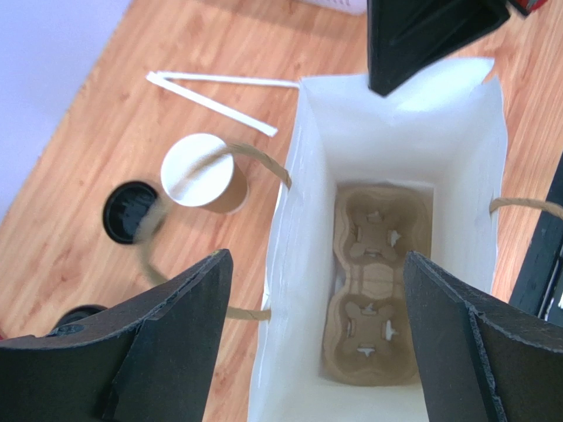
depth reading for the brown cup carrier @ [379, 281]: 15.7 inches
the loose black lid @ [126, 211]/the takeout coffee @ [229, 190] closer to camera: The takeout coffee
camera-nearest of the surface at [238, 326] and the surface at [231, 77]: The surface at [238, 326]
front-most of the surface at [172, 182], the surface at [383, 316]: The surface at [383, 316]
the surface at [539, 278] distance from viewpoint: 16.0 inches
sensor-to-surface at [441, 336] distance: 3.9 inches
